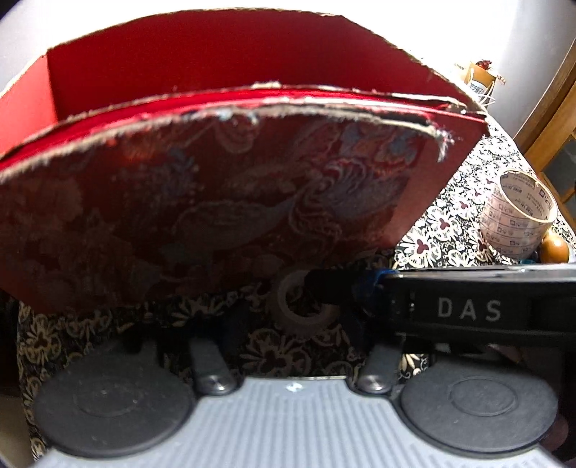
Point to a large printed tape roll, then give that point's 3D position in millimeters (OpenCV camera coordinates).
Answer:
(515, 216), at (196, -21, 181)

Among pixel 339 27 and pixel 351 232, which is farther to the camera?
pixel 339 27

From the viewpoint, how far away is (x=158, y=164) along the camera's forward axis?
6.8cm

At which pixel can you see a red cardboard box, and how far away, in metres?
(223, 187), 0.087 metres

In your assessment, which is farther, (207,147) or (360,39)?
(360,39)

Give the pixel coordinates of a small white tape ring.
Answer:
[300,306]

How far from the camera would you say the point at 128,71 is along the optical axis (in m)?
0.17

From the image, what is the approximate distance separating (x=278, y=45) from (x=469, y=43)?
76.6cm

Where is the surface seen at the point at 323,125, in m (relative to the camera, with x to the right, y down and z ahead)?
(0.008, -0.034, 0.076)

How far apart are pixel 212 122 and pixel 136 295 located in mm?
121

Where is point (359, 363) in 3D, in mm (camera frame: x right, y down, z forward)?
(39, 78, 151)

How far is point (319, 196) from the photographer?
4.33 inches

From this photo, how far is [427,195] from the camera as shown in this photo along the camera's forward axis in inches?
5.66

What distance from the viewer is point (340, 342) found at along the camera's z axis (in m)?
0.16

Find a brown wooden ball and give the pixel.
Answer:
(554,248)

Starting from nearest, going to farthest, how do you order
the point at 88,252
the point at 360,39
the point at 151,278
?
the point at 88,252, the point at 151,278, the point at 360,39

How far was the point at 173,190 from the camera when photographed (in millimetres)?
80

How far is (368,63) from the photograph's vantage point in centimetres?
17.7

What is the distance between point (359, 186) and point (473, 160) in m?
0.31

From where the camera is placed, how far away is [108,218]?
7.8 centimetres

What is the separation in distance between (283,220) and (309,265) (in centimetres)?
5.9
